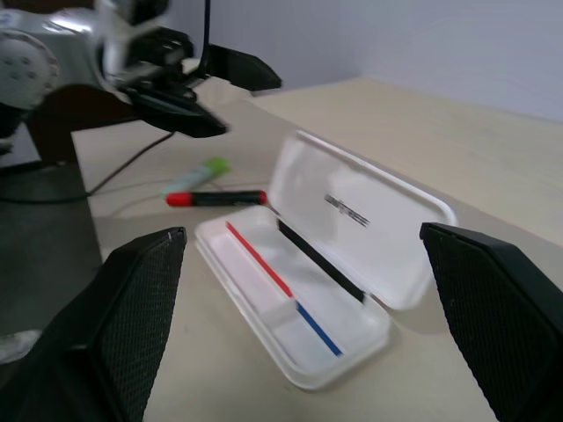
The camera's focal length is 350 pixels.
* **d(the green-capped highlighter @ column 198, row 176, the white pencil case @ column 303, row 291):** 25.7 centimetres
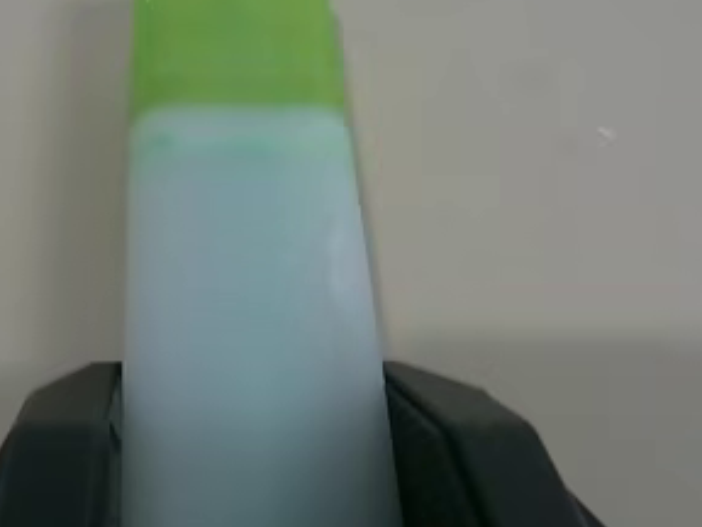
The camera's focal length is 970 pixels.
* **d(the green highlighter @ column 252, row 445, the point at column 274, row 15):** 5.5 centimetres
